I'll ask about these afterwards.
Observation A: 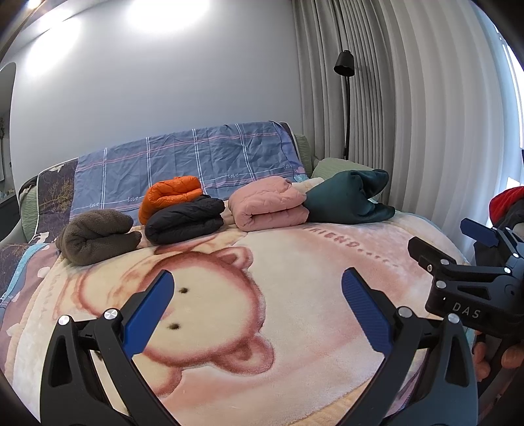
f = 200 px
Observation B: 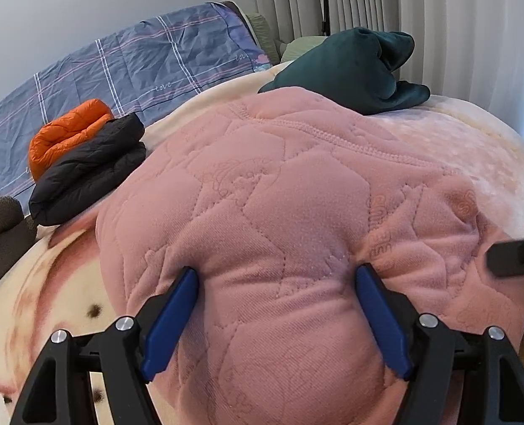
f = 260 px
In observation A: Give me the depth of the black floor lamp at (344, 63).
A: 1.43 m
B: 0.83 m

B

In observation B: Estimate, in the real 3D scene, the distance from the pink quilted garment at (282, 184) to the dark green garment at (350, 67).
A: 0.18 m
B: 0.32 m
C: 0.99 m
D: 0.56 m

B

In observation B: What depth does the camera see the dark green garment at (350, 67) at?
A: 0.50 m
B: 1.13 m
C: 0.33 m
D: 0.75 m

C

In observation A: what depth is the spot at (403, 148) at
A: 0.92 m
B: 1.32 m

A

